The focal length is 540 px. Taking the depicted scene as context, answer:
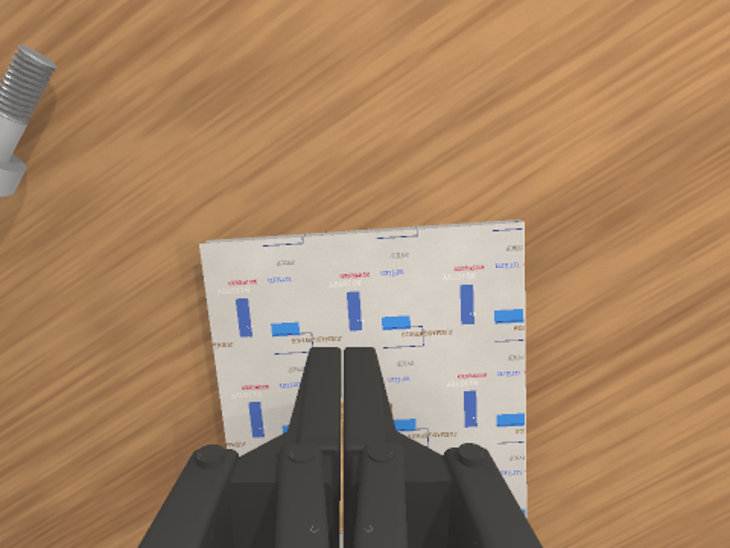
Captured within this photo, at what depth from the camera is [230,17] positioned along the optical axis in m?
0.237

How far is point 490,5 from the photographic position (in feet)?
0.767

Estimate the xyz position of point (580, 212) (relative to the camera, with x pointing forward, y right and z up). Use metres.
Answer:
(0.251, 0.100, 0.029)

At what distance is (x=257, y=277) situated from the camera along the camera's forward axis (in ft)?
0.823

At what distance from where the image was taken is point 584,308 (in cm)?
26.1

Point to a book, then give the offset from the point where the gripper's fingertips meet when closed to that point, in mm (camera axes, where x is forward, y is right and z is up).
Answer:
(391, 303), offset (118, 18, 16)

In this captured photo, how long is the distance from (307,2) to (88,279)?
16.8 cm

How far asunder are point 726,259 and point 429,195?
5.63 inches

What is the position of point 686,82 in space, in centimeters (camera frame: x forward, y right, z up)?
(23.8, 14.2, 8.4)

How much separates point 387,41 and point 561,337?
0.162 m

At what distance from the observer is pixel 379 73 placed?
0.241m

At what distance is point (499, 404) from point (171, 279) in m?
0.172

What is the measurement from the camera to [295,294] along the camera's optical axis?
0.252 m

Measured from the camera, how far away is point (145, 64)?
242 millimetres

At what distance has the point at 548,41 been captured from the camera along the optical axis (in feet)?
0.775
